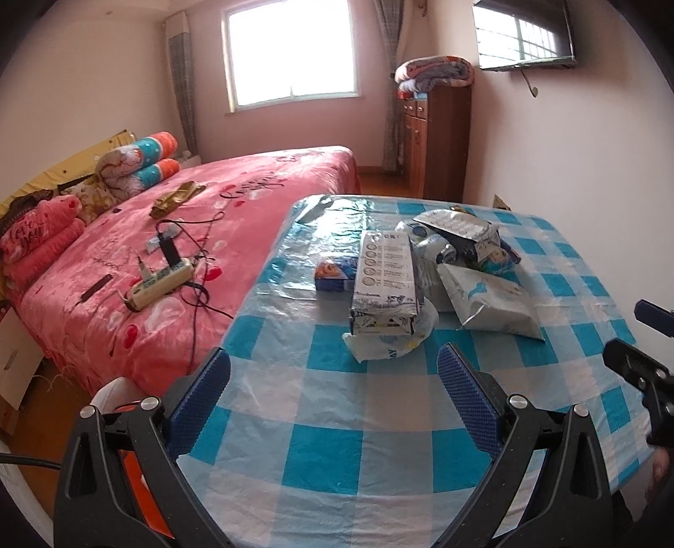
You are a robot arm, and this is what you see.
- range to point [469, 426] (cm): 7.3
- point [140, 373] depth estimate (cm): 36.3
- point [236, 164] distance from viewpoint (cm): 155.8
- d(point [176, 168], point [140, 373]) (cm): 204.0
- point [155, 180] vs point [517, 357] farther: point [155, 180]
